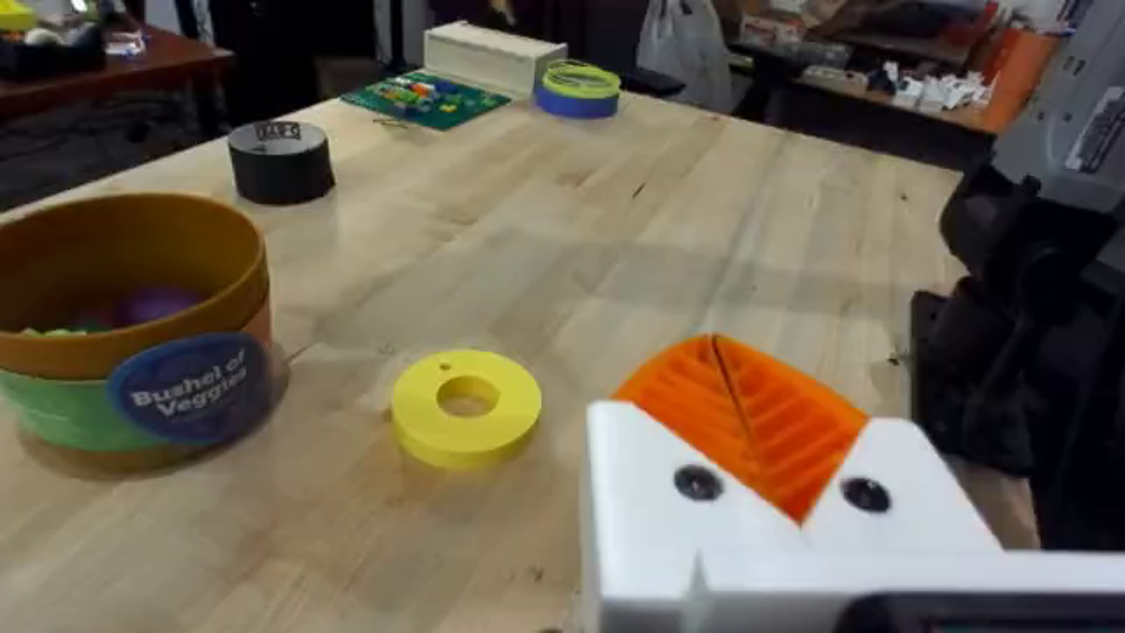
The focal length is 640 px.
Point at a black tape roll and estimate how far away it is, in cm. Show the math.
Location: (282, 162)
Edge pixels: (233, 169), (330, 154)
Apparent size = sqrt((330 - 233)**2 + (169 - 154)**2) = 98 px
Actual size ~ 8.5 cm
Distance = focal length * actual size / apparent size = 640 * 8.5 / 98 = 55.5 cm
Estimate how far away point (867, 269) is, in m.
0.605
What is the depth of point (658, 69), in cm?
165.8
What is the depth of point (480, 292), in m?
0.505
